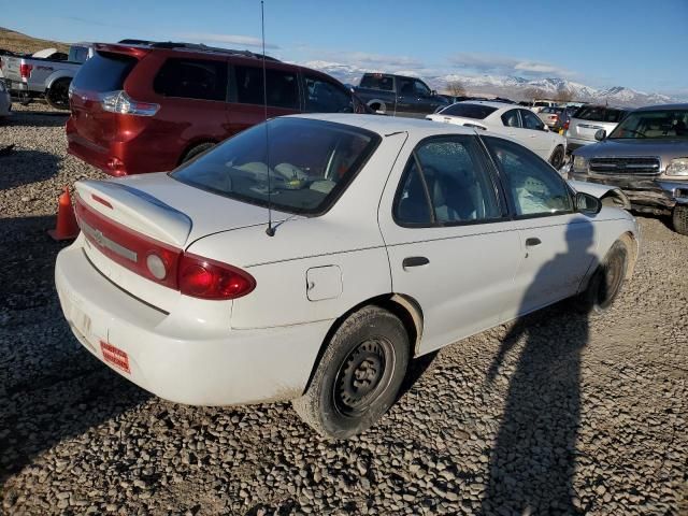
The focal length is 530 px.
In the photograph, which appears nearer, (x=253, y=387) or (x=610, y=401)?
(x=253, y=387)

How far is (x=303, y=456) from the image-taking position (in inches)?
103

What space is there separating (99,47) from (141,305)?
491 cm

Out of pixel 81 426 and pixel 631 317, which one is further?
pixel 631 317

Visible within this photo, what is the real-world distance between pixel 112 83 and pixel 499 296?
4.76 m

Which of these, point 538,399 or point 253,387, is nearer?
point 253,387

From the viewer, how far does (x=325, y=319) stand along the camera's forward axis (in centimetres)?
237

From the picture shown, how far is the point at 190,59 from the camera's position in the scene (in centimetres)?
620

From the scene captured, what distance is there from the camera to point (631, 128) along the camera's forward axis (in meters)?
9.12

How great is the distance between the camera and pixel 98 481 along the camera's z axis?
233cm

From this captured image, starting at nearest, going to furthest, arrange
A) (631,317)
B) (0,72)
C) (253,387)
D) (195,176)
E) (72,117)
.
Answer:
(253,387) < (195,176) < (631,317) < (72,117) < (0,72)

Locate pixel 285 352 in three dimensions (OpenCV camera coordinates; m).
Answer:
(-0.25, 0.41, 2.28)

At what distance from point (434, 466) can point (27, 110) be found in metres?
17.0

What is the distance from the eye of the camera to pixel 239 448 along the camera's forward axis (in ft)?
8.62

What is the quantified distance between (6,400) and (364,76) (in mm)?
17094

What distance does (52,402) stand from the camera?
9.14 feet

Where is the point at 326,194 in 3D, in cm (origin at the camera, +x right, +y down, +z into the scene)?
(-9, -32, 265)

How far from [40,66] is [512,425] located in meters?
16.9

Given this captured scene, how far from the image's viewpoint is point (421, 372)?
11.5 ft

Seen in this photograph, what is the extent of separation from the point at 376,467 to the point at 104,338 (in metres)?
1.42

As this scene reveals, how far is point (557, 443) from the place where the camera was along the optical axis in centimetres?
292

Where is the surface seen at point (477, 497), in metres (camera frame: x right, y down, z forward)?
(0.63, 1.12, 2.48)

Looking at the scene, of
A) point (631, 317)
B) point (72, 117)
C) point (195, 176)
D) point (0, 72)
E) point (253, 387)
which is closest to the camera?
point (253, 387)
